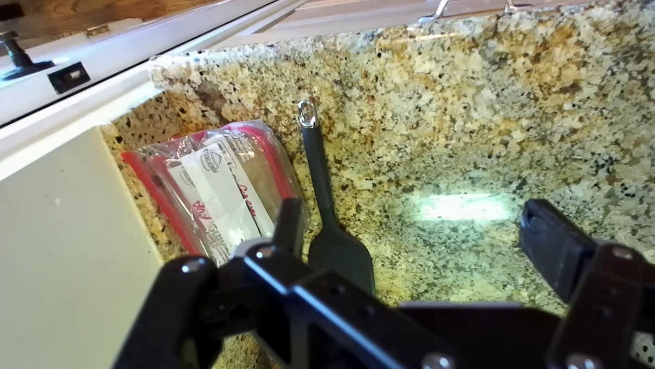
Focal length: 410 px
Q1. Give the depth of the spot at (114,192) relative to the camera. Use a full sentence.
A1. From the lens, the spot at (114,192) is about 0.430 m away.

Q2. Give the pixel coordinates of a granite counter. If it isn't there, say "can't see it".
A2. (452,118)

Q3. Tell me how far into the scene the black spatula sits, measured from the camera. Use a full sentence. If it isn't there, say "can't see it".
A3. The distance between the camera and the black spatula comes out to 0.517 m.

Q4. How far into the scene is the spot at (218,310), counting from the camera? Use a full sentence.
A4. Seen from the camera, the spot at (218,310) lies at a depth of 0.113 m.

